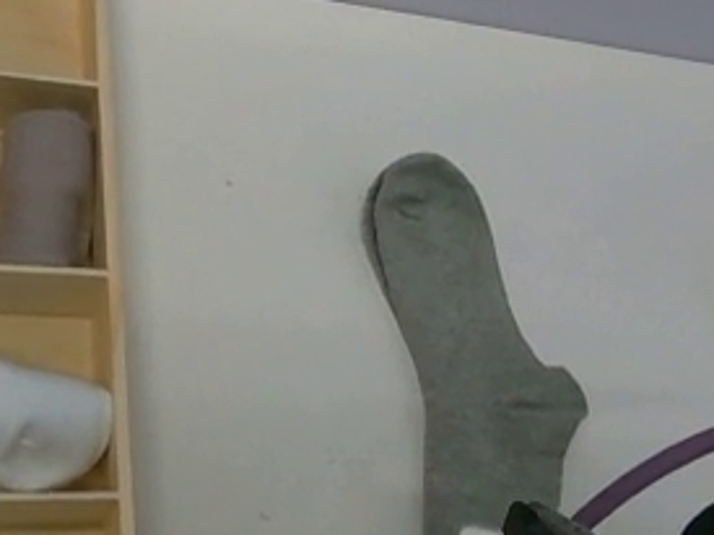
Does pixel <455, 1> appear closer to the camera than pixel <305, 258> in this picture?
nope
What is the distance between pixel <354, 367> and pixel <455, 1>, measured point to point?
around 27.6cm
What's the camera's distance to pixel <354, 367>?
around 56.5cm
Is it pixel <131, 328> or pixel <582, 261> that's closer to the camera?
pixel <131, 328>
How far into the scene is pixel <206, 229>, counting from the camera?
around 56.8cm
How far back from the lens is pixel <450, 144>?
around 66.8cm
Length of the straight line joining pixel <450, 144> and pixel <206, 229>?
around 18.2cm
